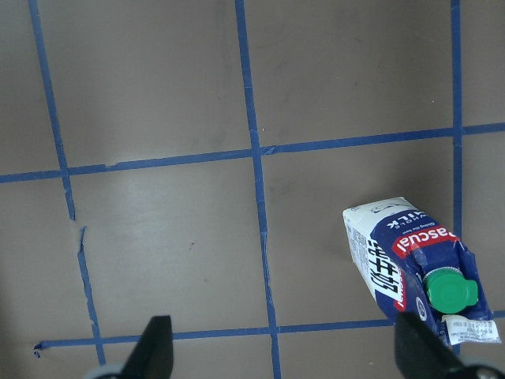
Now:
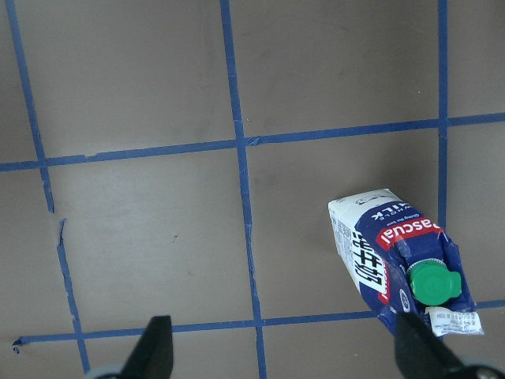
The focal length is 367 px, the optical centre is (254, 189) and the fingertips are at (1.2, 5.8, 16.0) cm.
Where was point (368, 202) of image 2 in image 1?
[383, 210]
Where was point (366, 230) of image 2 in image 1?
[382, 239]
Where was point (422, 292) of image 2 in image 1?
[439, 300]
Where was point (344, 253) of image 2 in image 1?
[359, 261]
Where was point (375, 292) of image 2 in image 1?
[391, 300]
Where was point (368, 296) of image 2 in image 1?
[384, 304]
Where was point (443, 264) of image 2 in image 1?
[459, 272]
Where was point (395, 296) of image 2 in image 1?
[412, 304]
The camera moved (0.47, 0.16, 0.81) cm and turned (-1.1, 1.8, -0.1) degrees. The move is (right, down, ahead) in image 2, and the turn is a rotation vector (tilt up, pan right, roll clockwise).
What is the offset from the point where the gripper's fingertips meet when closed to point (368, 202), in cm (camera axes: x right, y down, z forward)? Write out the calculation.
Same point in image 1: (383, 210)
Lens distortion: small
Corrected for the turn = (383, 210) rotated by (1.1, -1.8, 0.1) degrees = (370, 203)
Disparity in x = 370 - 368 = 2 px, too small to triangulate
Depth ≈ 36.4 cm
Right of the camera = (x - centre x) · depth / focal length = (368 - 254) · 36.4 / 367 = 11.3 cm
Down from the camera = (y - centre y) · depth / focal length = (202 - 189) · 36.4 / 367 = 1.3 cm
Offset = (right, down, depth) - fingertips = (11.3, 1.3, 36.4) - (1.2, 5.8, 16.0) = (10.1, -4.5, 20.4) cm
Between the fingers? no
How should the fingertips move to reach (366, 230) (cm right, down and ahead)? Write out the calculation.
Same point in image 1: (382, 239)
Lens distortion: small
Corrected for the turn = (382, 239) rotated by (1.1, -1.8, 0.1) degrees = (369, 232)
Disparity in x = 369 - 366 = 3 px, too small to triangulate
Depth ≈ 32.3 cm
Right of the camera = (x - centre x) · depth / focal length = (366 - 254) · 32.3 / 367 = 9.9 cm
Down from the camera = (y - centre y) · depth / focal length = (230 - 189) · 32.3 / 367 = 3.6 cm
Offset = (right, down, depth) - fingertips = (9.9, 3.6, 32.3) - (1.2, 5.8, 16.0) = (8.7, -2.2, 16.3) cm
Between the fingers? no
